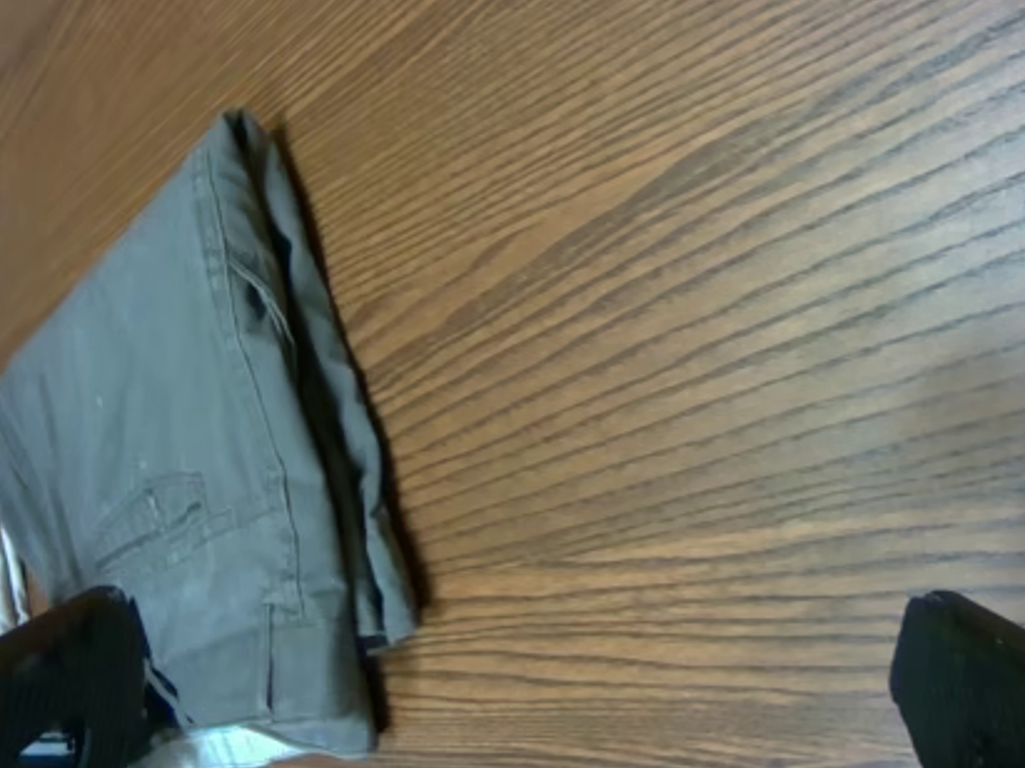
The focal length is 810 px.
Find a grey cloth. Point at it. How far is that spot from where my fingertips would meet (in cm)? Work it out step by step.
Where the fingertips would meet: pixel (517, 632), depth ≈ 9.5 cm
Grey cloth: pixel (190, 475), depth ≈ 40.6 cm
Forward = object depth - fingertip depth = 40.6 - 9.5 = 31.1 cm
Right of the fingertips ≈ -16.5 cm
Down from the fingertips ≈ 3.6 cm
Straight-line distance = sqrt(forward^2 + right^2 + down^2) = sqrt(31.1^2 + (-16.5)^2 + 3.6^2) = 35.4 cm
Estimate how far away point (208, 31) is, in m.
0.399
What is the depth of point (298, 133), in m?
0.366
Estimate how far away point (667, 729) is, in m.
0.276
